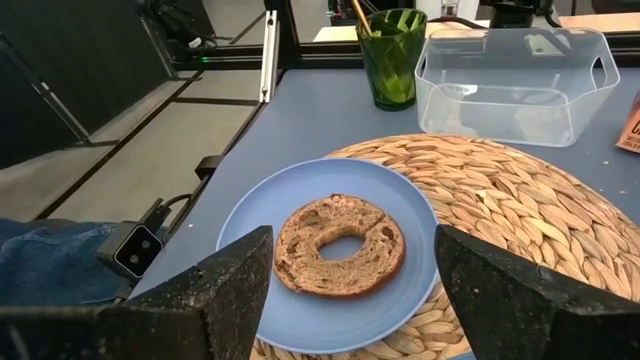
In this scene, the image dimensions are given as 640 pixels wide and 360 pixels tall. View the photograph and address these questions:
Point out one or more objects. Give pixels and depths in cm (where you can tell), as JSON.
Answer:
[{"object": "green cup", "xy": [389, 45], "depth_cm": 39.6}, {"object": "brown ring bread", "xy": [340, 245]}]

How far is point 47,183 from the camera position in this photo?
1868 mm

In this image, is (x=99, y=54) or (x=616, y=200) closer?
(x=616, y=200)

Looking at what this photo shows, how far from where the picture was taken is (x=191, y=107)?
2239mm

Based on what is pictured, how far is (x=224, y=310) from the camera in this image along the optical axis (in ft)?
0.219

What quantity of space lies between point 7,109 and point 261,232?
2497 millimetres

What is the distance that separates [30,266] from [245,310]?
1.488 ft

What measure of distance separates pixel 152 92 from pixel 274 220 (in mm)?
2655

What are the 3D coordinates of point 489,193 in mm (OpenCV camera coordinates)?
(170, 11, 323)

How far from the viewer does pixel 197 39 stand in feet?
2.161

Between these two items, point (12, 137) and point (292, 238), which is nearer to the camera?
point (292, 238)

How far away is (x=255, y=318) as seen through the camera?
3.42 inches

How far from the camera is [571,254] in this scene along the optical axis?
0.877 feet

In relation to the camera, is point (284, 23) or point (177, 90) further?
point (177, 90)

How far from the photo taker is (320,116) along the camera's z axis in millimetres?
484

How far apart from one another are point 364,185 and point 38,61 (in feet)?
7.778

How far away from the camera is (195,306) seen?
0.186 ft

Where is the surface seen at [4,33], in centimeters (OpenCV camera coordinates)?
(-168.7, -79.5, 171.4)
